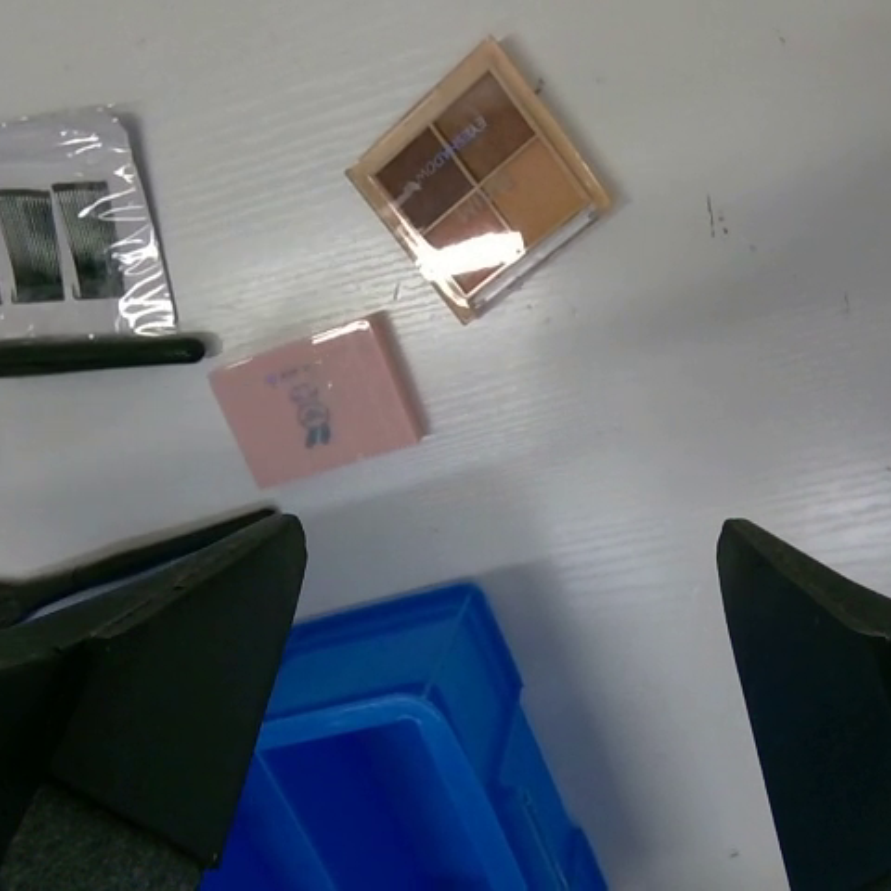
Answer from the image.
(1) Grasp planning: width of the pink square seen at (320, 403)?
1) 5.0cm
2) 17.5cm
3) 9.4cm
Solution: 1) 5.0cm
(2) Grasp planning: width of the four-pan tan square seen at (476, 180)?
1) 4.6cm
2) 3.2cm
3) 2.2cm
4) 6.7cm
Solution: 4) 6.7cm
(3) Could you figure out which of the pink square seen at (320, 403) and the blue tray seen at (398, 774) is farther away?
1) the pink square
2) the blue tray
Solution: 2) the blue tray
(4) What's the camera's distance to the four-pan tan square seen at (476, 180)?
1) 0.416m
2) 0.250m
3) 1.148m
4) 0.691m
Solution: 2) 0.250m
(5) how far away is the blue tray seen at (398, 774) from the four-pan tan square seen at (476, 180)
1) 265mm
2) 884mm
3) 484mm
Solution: 1) 265mm
